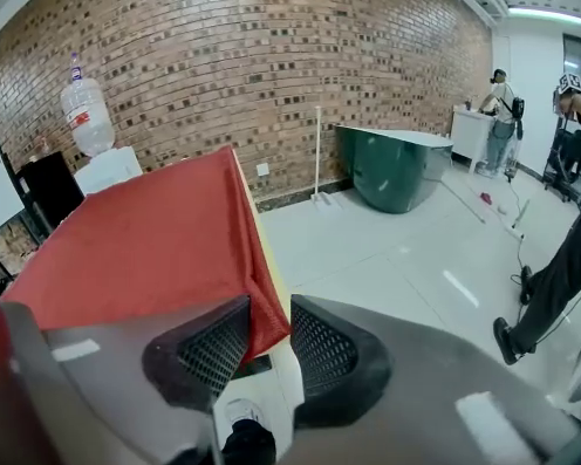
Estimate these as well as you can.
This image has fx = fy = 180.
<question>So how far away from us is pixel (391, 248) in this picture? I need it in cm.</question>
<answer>113.3 centimetres</answer>
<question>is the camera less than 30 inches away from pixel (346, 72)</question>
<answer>No</answer>
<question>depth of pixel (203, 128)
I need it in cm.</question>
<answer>99.2 centimetres</answer>
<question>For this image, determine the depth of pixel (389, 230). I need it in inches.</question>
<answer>49.8 inches</answer>
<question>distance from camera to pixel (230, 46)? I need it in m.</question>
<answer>0.714 metres</answer>
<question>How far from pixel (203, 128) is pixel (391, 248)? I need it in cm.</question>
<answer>152.3 centimetres</answer>
